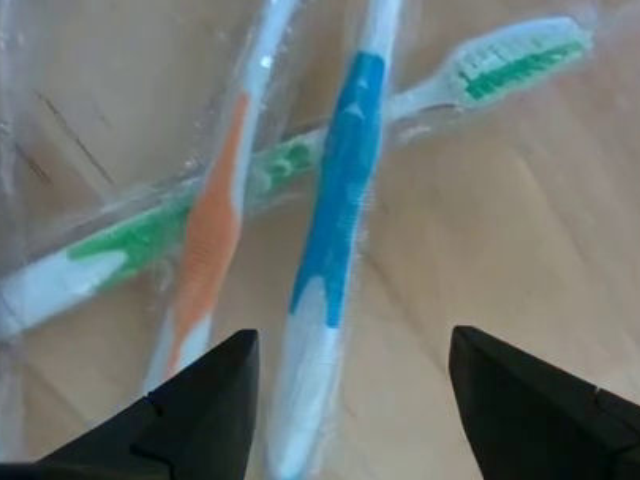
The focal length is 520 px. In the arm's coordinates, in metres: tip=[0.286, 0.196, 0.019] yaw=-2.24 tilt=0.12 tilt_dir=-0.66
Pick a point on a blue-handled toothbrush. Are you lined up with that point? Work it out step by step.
Blue-handled toothbrush: pixel (327, 258)
Where the gripper would land: (356, 314)
Gap right in the picture ≈ -0.009 m
Gap up in the picture ≈ 0.017 m
Picture right, in the arm's axes = (cos(yaw), sin(yaw)) = (cos(-2.24), sin(-2.24)) = (-0.620, -0.784)
Picture up, in the arm's axes = (-sin(yaw), cos(yaw)) = (0.784, -0.620)
Move = gap right × picture right + gap up × picture up = -0.009 × (-0.620, -0.784) + 0.017 × (0.784, -0.620) = (0.019, -0.003) m
Target = tip + move = (0.286, 0.196) + (0.019, -0.003) = (0.305, 0.193) m
Length of the move = √(0.019² + (-0.003)²) = 0.019 m
Lined up (within 0.02 m)? 0.019 < 0.02, so yes
